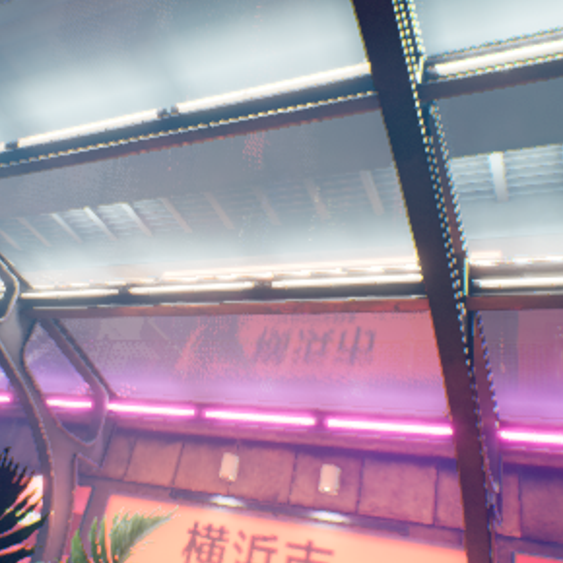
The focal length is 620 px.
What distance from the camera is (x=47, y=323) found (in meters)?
10.9

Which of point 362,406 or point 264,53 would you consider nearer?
point 362,406

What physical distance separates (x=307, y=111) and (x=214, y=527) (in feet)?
26.0

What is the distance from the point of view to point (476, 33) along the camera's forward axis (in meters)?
14.4

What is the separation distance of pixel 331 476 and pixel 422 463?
4.93 feet

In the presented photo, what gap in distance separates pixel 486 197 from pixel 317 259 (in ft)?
17.5

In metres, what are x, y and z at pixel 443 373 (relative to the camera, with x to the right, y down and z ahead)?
(1.75, 1.02, 7.29)

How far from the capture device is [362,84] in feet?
19.5

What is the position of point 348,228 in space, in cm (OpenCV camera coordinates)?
(201, -173, 2036)

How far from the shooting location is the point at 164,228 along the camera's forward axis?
23508mm

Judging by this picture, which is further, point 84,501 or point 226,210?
point 226,210

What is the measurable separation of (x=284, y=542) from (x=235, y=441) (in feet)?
7.28

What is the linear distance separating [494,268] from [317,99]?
9.95 ft

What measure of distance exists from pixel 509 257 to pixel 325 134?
6.84 m

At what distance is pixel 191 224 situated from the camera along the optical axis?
75.1 feet

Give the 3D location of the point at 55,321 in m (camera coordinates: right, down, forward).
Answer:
(-4.22, 0.73, 11.04)

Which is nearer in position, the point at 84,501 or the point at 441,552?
the point at 441,552

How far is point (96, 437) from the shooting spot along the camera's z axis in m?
11.9

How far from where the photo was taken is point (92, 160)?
7.07 meters

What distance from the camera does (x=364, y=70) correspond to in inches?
222

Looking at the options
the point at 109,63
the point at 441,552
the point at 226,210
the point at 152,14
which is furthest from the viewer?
the point at 226,210

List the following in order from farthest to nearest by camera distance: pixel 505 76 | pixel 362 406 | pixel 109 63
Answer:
pixel 109 63, pixel 362 406, pixel 505 76

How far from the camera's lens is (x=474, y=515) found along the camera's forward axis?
806cm
